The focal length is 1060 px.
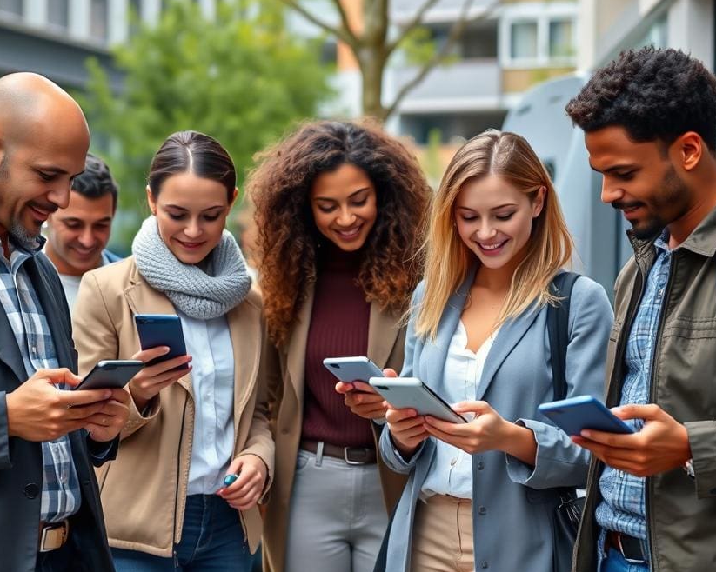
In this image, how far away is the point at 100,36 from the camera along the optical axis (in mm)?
27936

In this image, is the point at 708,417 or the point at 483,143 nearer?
the point at 708,417

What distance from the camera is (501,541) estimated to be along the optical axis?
127 inches

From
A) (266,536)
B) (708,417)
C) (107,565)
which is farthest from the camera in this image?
(266,536)

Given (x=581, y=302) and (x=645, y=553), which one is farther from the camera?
(x=581, y=302)

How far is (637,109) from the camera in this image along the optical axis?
2.77 m

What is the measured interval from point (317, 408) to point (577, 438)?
1.54 metres

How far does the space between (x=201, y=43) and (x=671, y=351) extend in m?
22.0

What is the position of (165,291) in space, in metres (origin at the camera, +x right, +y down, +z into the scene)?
(-0.69, 0.02, 3.80)

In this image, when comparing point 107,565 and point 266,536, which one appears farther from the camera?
point 266,536

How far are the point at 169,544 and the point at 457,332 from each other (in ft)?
3.96

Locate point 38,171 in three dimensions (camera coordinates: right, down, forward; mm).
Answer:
(-899, -322, 2977)

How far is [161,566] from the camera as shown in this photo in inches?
144

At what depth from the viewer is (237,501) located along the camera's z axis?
3.65 m

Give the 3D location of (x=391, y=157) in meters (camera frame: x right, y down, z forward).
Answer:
(0.13, -0.50, 4.13)

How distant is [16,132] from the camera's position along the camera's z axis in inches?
117

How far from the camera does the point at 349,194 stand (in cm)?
400

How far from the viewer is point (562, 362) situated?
327 cm

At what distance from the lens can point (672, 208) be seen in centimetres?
278

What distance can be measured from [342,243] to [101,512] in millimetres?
1376

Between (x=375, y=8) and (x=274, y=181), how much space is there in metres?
9.22

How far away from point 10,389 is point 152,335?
509 millimetres

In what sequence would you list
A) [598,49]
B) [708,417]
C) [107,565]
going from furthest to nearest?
[598,49] → [107,565] → [708,417]
